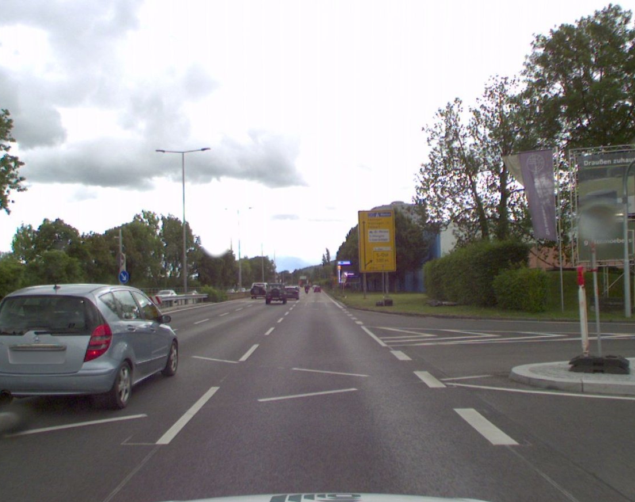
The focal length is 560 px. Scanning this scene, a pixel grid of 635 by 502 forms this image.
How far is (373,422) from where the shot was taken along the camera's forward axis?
634 cm

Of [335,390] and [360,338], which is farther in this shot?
[360,338]

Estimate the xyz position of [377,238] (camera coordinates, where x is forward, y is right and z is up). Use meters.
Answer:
(50.60, 5.36, 0.99)

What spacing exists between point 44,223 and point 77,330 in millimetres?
73117

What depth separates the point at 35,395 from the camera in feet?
18.3

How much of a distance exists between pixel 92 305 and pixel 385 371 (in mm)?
5344

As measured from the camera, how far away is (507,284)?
1006 inches

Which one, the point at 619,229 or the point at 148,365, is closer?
the point at 148,365

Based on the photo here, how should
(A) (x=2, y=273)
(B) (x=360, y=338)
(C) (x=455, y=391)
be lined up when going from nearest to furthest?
(C) (x=455, y=391)
(B) (x=360, y=338)
(A) (x=2, y=273)

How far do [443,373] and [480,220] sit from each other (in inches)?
1287

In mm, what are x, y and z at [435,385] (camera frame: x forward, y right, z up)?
(8503, 1814, -2051)

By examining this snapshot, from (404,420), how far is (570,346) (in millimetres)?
8424

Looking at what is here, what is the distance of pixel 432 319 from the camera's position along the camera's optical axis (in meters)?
24.0

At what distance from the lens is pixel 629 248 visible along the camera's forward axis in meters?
23.0

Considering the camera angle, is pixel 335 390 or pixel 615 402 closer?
pixel 615 402

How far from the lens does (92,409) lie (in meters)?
5.97

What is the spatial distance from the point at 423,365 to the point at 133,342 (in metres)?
5.62

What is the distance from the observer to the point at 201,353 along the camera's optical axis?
504 inches

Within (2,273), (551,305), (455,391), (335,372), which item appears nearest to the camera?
(455,391)

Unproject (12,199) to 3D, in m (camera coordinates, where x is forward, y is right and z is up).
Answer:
(48.76, -26.78, 4.36)

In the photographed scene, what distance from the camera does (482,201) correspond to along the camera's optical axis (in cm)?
4043

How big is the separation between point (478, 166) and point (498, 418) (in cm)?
3552

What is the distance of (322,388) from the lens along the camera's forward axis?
8.38m
